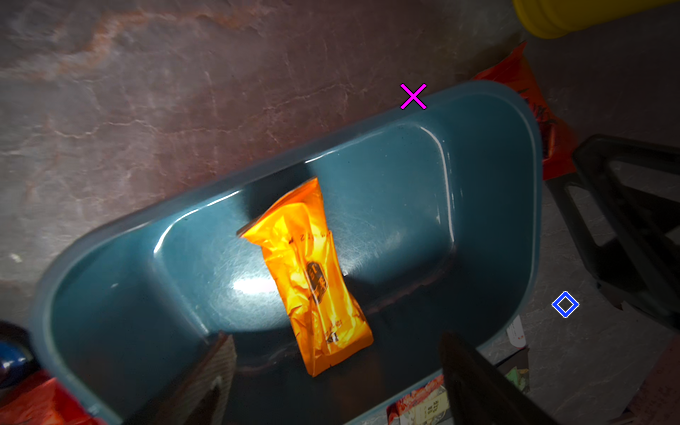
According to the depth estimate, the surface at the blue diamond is 0.30 meters from the camera.
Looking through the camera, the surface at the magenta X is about 0.17 meters away.
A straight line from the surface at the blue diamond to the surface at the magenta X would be 0.33 meters long.
